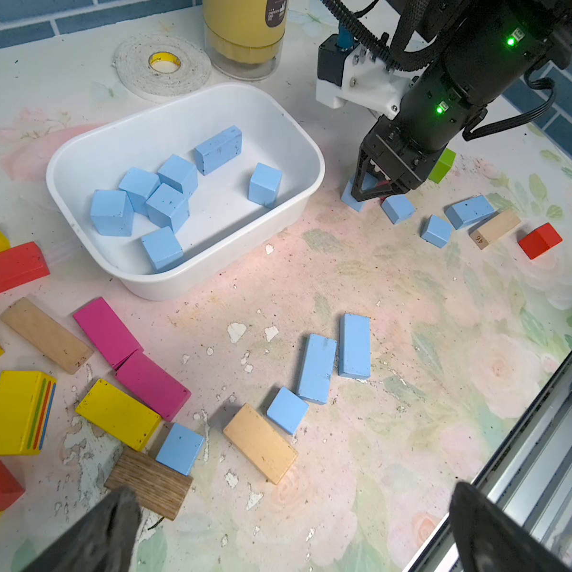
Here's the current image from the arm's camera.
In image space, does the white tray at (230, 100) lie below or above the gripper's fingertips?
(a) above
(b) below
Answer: (a) above
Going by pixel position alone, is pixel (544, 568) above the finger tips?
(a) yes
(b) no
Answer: (b) no
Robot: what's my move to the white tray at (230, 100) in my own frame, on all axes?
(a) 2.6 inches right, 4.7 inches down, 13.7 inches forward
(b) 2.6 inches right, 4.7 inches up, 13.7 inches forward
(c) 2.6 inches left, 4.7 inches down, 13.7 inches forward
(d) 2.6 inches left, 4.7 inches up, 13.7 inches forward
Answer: (d) 2.6 inches left, 4.7 inches up, 13.7 inches forward
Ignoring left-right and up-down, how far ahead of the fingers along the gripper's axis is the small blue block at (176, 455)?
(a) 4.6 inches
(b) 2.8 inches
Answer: (a) 4.6 inches
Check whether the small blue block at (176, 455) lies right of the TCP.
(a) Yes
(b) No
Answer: (b) No
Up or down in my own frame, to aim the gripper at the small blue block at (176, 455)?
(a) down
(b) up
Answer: (a) down
